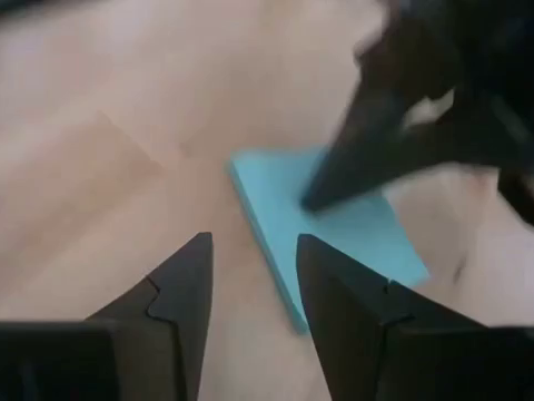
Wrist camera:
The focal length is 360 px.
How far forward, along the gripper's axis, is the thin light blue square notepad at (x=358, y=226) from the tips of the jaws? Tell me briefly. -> The thin light blue square notepad is 5.9 centimeters ahead.
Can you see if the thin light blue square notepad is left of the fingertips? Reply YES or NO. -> NO.
